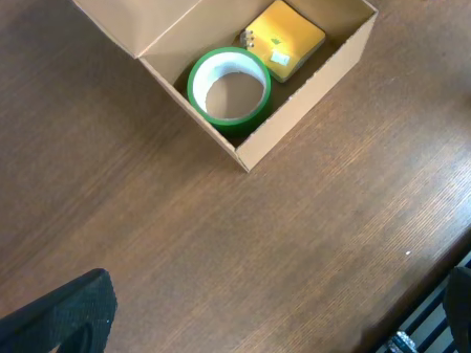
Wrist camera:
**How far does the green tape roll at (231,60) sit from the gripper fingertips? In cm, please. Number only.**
33

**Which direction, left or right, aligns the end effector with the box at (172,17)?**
left

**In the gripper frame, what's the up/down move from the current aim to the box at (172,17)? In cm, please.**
up 6

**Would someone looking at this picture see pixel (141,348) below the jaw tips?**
yes

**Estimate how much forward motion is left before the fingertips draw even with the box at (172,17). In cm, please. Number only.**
29

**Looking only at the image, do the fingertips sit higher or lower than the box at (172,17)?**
lower

